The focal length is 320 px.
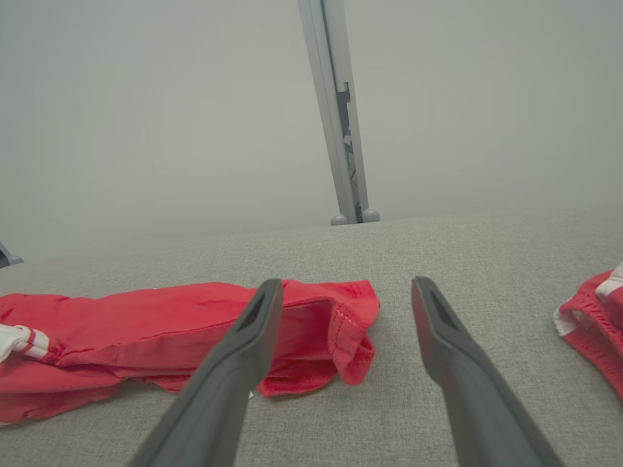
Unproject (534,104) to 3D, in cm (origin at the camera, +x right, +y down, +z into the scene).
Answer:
(40.4, -23.5, 55.8)

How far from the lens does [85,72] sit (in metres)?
0.681

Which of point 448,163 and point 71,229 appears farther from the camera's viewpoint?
point 71,229

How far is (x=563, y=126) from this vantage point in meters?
0.564

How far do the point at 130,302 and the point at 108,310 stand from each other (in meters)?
0.016

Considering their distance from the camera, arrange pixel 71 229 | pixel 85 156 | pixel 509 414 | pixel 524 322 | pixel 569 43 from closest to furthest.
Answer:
pixel 509 414, pixel 524 322, pixel 569 43, pixel 85 156, pixel 71 229

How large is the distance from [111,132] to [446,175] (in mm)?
714

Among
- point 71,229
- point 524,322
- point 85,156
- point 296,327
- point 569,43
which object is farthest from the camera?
point 71,229

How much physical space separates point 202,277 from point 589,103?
0.702m

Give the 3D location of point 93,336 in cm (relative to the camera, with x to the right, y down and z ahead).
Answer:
(-15.9, 7.6, 24.1)

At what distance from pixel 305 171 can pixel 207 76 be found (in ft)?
0.822

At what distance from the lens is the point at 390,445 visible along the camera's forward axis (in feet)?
0.550

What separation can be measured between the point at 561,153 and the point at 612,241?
0.394 metres

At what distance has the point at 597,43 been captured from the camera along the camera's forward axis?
1.616 ft

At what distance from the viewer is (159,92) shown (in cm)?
67.6

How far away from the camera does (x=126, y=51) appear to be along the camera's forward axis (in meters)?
0.648

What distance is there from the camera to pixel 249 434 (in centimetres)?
19.3

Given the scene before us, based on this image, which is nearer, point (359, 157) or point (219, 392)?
point (219, 392)

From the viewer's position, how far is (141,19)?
0.616 m

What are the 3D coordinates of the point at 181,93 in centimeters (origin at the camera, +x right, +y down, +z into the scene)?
(-25.1, -27.2, 66.9)

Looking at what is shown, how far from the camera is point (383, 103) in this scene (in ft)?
2.021

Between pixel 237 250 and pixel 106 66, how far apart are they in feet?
1.690

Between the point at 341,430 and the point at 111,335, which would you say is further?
the point at 111,335
